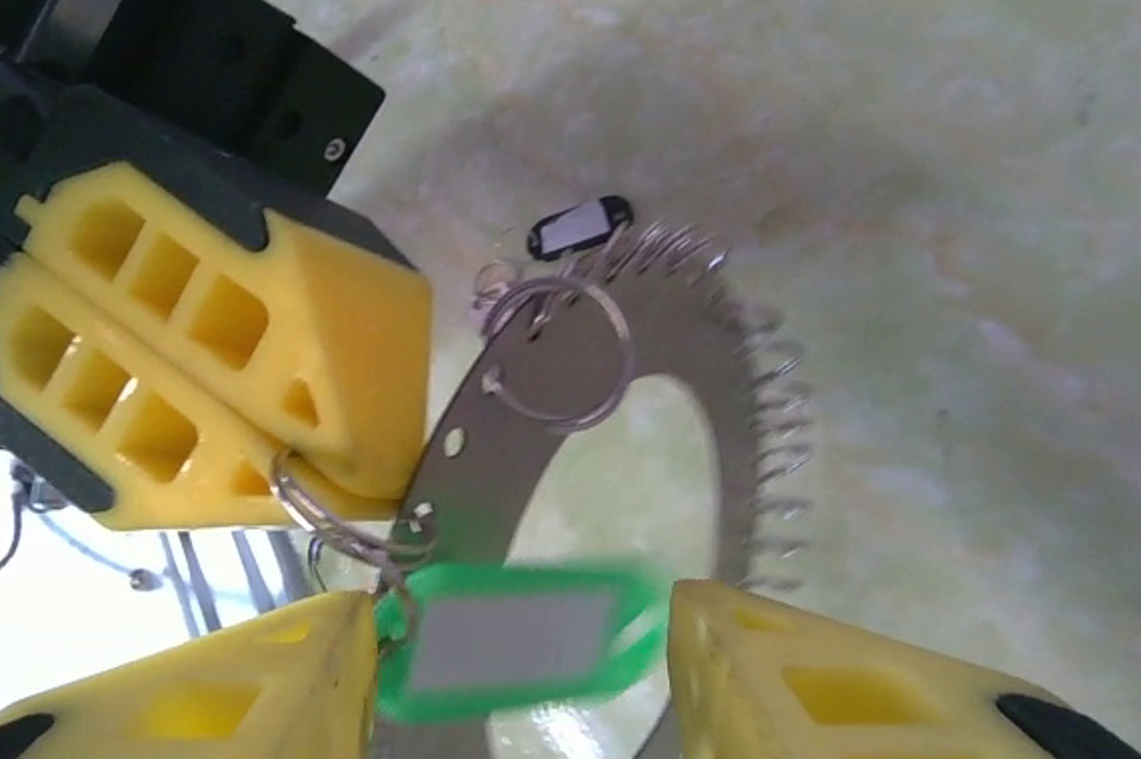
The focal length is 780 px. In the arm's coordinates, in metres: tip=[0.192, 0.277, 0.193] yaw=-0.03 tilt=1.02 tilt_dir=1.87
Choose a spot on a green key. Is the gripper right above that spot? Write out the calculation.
Green key: at (508, 638)
Spot straight below the gripper: (603, 642)
Error right in the picture ≈ -0.009 m
Error up in the picture ≈ 0.001 m
Picture right, in the arm's axes = (cos(yaw), sin(yaw)) = (cos(-0.03), sin(-0.03)) = (1.000, -0.030)
Picture up, in the arm's axes = (-sin(yaw), cos(yaw)) = (0.030, 1.000)
Move = error right × picture right + error up × picture up = -0.009 × (1.000, -0.030) + 0.001 × (0.030, 1.000) = (-0.009, 0.001) m
New position = tip + move = (0.192, 0.277) + (-0.009, 0.001) = (0.183, 0.278) m
Distance to move = √((-0.009)² + 0.001²) = 0.009 m
Lined up (within 0.02 m)? 0.009 < 0.02, so yes
